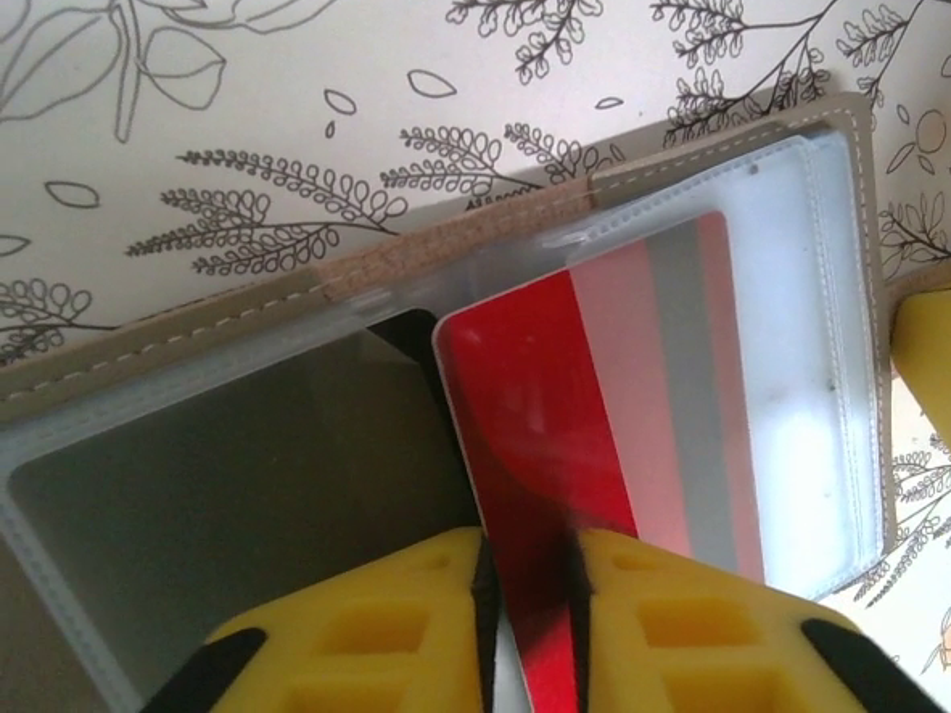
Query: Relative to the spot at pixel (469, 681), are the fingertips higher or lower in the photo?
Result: In the photo, the fingertips appear higher than the spot at pixel (469, 681).
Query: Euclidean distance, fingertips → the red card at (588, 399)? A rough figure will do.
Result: About 1 inch straight-line.
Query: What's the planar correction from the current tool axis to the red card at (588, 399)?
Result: The gripper should go 0.8 cm to the right and 2.4 cm up.
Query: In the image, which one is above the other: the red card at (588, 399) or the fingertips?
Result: In the image, the red card at (588, 399) is above the fingertips.
